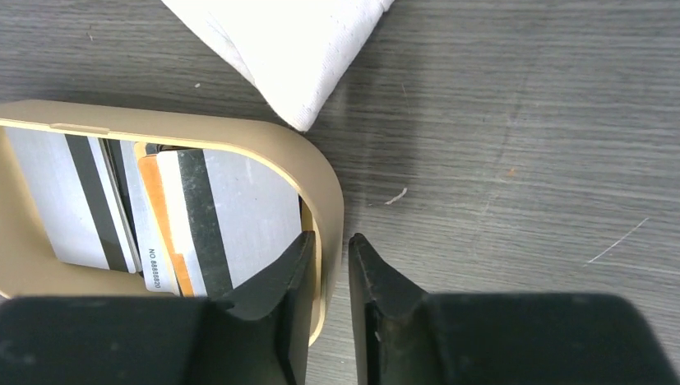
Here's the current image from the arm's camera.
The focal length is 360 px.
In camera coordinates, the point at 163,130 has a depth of 133 millimeters.
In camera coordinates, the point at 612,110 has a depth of 128 millimeters.
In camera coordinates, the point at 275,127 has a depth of 145 millimeters.
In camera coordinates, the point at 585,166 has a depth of 138 millimeters.
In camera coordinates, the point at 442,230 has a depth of 161 millimeters.
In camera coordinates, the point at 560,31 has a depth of 122 millimeters.
